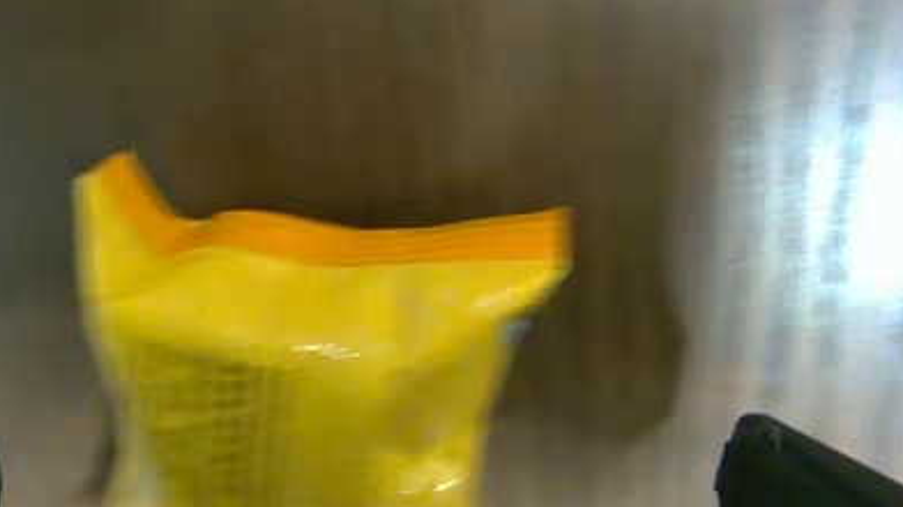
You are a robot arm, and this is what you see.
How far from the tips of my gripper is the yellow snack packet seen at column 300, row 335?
0.8 in.
